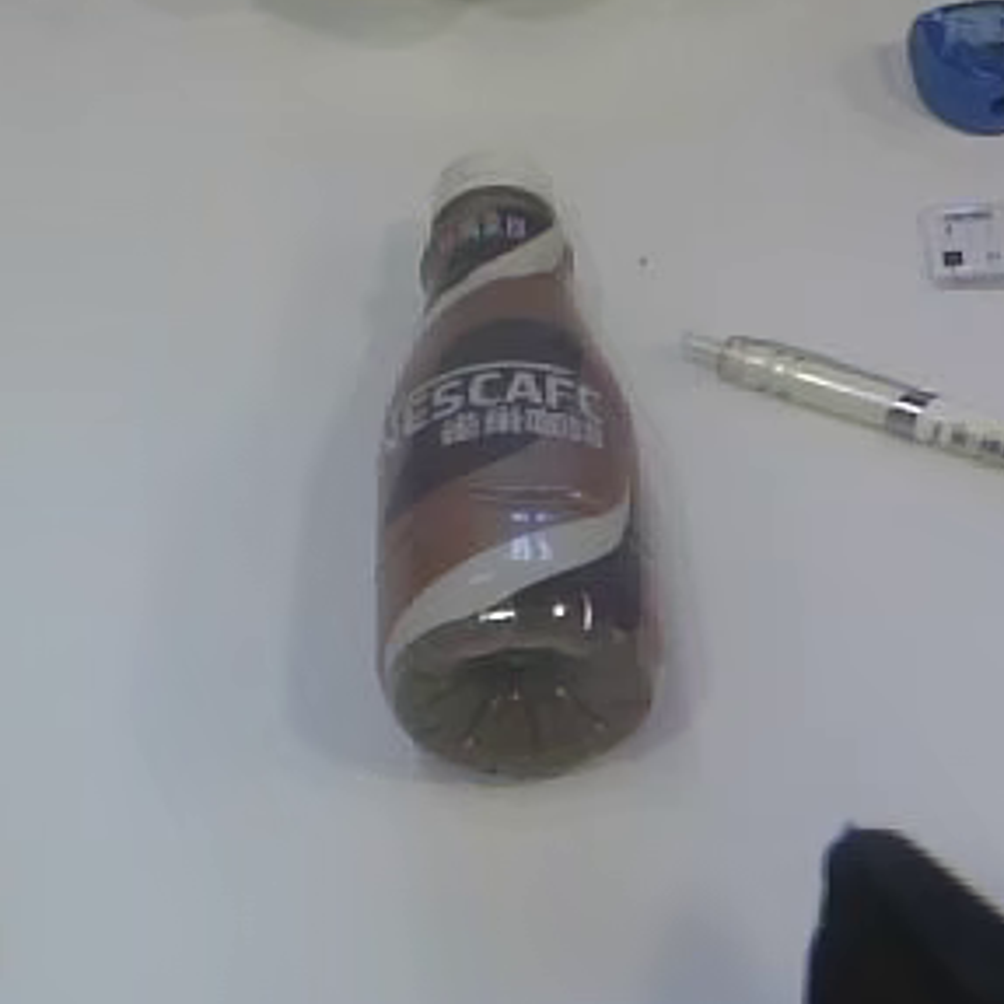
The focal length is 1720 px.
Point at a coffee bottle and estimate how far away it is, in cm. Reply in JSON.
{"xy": [515, 592], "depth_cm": 32.8}
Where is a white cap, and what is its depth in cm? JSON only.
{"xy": [484, 166], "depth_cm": 43.5}
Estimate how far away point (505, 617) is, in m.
0.327
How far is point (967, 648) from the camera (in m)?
0.384
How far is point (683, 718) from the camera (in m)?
0.378
